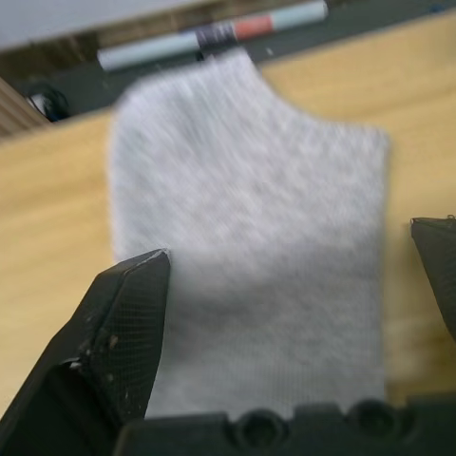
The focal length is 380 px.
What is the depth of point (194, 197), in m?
0.11
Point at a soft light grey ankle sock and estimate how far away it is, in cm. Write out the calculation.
Pixel: (260, 194)
Edges: (113, 233), (382, 233)
Apparent size = 382 - 113 = 269 px
True size ≈ 7.8 cm
Distance from the camera = focal length × true size / apparent size = 380 × 7.8 / 269 = 11.0 cm
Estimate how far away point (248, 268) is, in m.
0.10
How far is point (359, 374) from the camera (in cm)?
9.4
